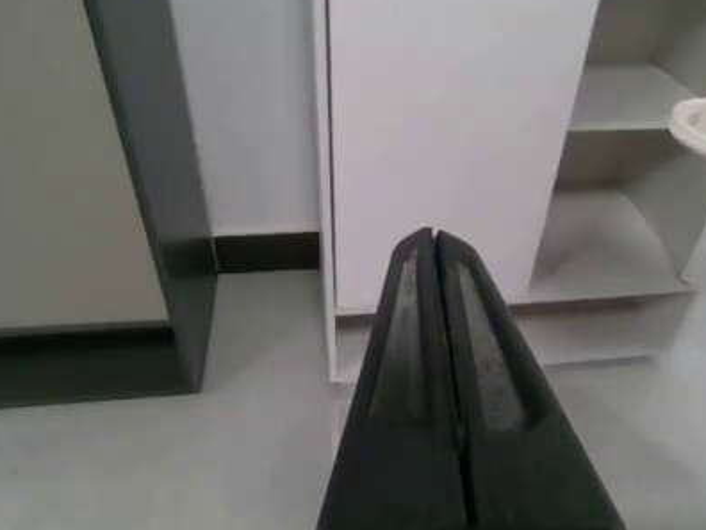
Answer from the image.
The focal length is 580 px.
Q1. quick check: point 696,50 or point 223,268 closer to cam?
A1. point 696,50

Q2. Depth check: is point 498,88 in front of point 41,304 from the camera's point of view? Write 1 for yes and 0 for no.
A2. 1

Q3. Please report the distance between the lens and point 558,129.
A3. 0.560 m

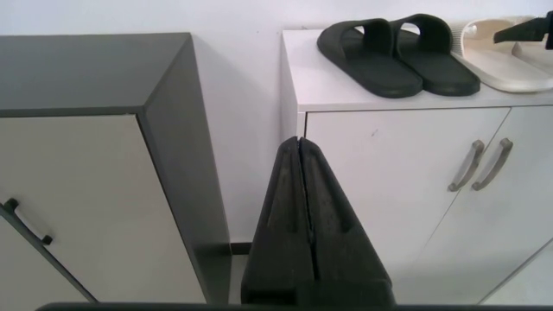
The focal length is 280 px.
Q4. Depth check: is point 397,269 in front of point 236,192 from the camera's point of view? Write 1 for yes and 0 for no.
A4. 1

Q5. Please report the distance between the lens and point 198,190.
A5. 0.514 m

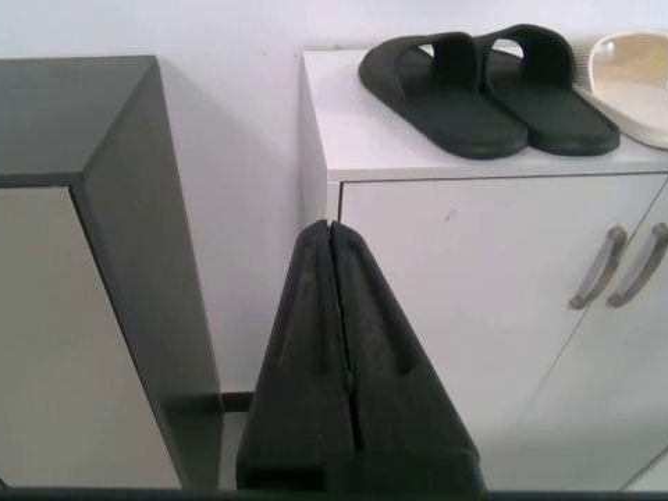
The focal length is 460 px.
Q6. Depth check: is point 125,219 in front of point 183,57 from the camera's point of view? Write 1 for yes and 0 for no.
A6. 1

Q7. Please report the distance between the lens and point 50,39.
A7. 0.453 m

